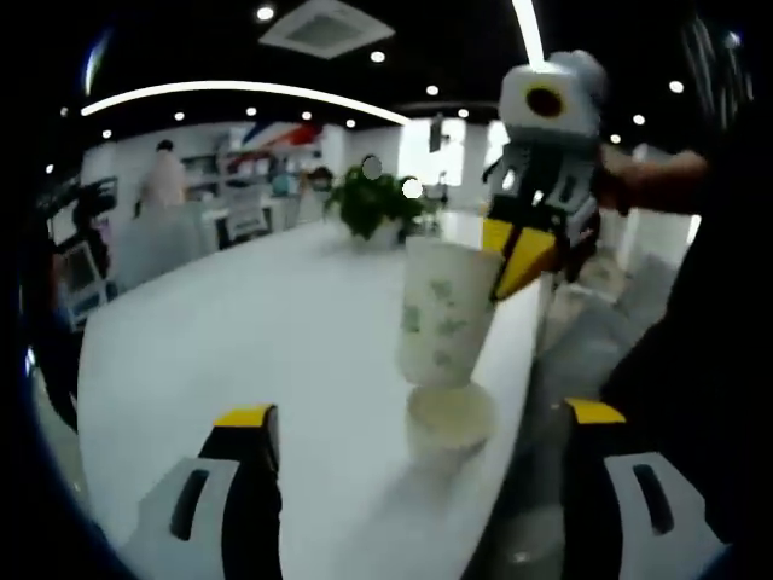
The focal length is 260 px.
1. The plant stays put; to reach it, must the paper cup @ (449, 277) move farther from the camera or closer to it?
Farther.
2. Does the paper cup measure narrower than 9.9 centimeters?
Yes.
